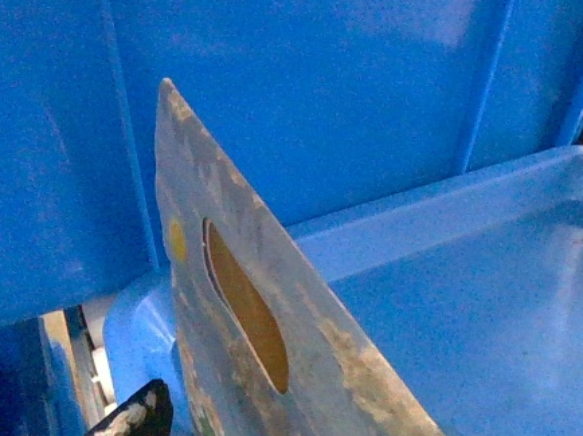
Query: From the gripper's perspective, how far above or below its aim is the bag at pixel (315, 396)? Use a full sentence.
Result: The gripper's vertical error to the bag at pixel (315, 396), expressed in its own frame, is 8 mm up.
Query: In this wrist-cam shot, is the bag at pixel (315, 396) right of the fingers?
Result: no
